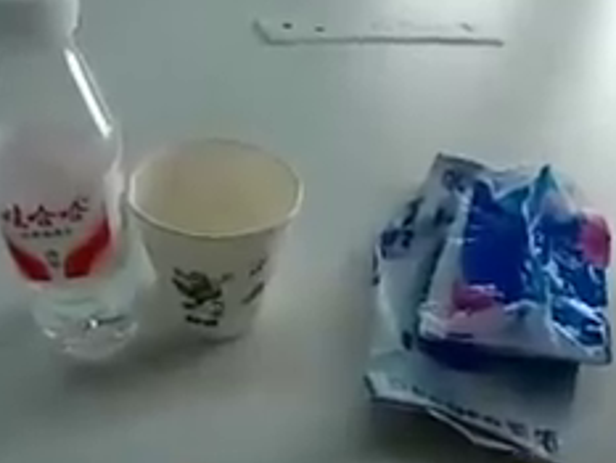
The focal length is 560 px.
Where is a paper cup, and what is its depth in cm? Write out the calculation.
Pixel: (212, 202)
Edges: (169, 309), (234, 144)
Span in pixels = sqrt((234 - 169)^2 + (309 - 144)^2) = 177 px
Actual span: about 8.2 cm
Distance from the camera = focal length * actual span / span in pixels = 560 * 8.2 / 177 = 25.9 cm
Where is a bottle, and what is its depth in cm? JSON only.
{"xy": [54, 149], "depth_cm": 16.4}
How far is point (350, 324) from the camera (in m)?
0.290
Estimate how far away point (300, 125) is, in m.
0.413
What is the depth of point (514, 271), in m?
0.294
